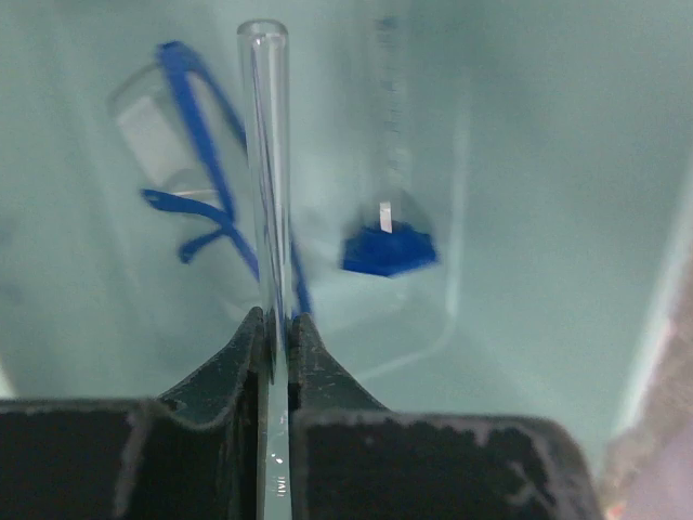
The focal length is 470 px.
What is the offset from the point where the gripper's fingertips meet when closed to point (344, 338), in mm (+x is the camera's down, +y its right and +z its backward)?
(29, 18, -138)

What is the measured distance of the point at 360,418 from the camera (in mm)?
34

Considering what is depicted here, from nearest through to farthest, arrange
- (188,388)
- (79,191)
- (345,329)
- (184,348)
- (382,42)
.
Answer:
1. (188,388)
2. (79,191)
3. (382,42)
4. (184,348)
5. (345,329)

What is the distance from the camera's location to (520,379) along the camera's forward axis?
0.727 ft

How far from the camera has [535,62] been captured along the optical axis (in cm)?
17.5

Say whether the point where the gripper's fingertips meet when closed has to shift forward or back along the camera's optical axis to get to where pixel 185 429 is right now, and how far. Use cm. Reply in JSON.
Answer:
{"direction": "back", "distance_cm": 10.7}

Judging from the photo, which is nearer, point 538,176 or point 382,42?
point 538,176

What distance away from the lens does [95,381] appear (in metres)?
0.239

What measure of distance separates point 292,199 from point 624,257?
15.0cm

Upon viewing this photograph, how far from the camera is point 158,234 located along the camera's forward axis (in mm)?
223

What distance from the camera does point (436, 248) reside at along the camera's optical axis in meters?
0.249

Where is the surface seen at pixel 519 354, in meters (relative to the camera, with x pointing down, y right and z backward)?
(0.043, 0.077, -0.218)

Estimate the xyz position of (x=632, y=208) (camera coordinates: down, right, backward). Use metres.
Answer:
(-0.017, 0.093, -0.160)

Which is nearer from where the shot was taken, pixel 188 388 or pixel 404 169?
pixel 188 388

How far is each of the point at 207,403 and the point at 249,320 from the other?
0.181 ft

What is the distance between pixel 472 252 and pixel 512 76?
0.262 ft

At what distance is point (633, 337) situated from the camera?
17.1cm

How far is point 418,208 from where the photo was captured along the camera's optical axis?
25.1 cm

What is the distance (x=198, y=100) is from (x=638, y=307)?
0.631 ft

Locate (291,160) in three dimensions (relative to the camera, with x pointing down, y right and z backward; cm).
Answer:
(-5.1, -2.8, -23.8)

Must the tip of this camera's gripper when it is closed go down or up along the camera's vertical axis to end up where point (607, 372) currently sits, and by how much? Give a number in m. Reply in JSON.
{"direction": "down", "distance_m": 0.024}

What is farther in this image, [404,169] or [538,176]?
[404,169]

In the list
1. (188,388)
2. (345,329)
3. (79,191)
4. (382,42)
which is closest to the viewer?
(188,388)

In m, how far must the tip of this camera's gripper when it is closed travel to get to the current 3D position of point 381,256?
0.106

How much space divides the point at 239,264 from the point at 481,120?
13.8cm

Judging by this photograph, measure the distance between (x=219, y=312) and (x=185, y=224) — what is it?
5.4 cm

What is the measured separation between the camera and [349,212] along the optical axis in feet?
0.865
